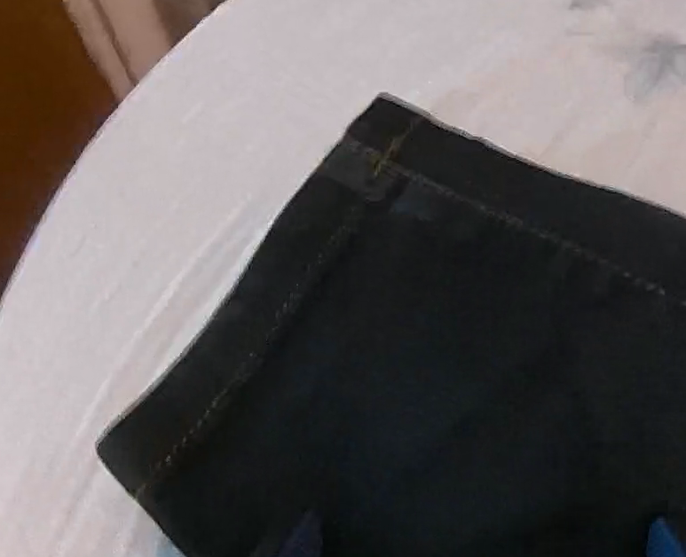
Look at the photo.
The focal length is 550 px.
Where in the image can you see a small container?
small container not visible
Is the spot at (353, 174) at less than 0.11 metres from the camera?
nope
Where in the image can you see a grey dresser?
not in frame
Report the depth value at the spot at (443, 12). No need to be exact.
0.23 metres
